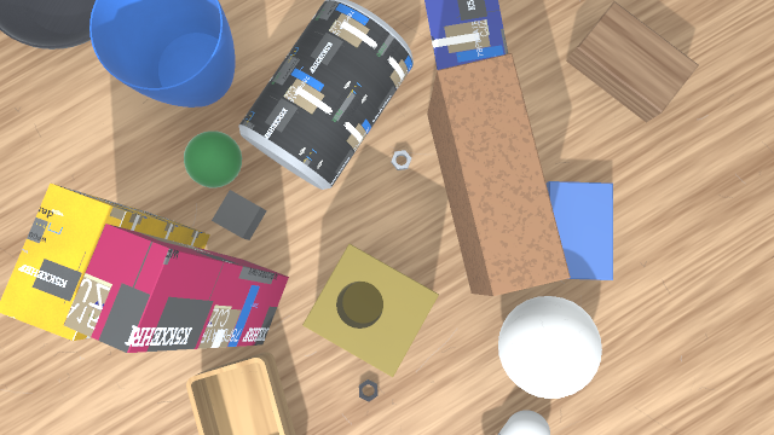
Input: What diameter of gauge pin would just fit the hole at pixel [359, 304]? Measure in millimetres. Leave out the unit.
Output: 29
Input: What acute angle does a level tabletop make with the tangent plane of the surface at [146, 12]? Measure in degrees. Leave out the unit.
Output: 82
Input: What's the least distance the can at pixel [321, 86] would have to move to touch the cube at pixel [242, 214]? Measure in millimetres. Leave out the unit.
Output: 33
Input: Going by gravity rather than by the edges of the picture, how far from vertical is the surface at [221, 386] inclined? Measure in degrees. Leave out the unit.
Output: 90
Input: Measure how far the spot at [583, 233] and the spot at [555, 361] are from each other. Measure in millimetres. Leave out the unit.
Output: 101
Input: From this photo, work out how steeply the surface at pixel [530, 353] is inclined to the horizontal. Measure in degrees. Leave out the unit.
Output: 34
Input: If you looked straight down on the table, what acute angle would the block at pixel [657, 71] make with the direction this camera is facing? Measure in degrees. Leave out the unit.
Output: 49
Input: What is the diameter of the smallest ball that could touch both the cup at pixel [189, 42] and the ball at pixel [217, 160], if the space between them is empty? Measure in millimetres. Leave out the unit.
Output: 19
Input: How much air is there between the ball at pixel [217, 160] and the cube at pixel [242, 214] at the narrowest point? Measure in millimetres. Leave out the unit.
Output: 6
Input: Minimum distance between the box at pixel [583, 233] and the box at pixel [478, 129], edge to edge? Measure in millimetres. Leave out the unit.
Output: 8
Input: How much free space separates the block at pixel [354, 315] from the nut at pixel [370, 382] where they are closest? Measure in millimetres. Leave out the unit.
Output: 17
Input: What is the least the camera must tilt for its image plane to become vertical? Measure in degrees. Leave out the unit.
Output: 85
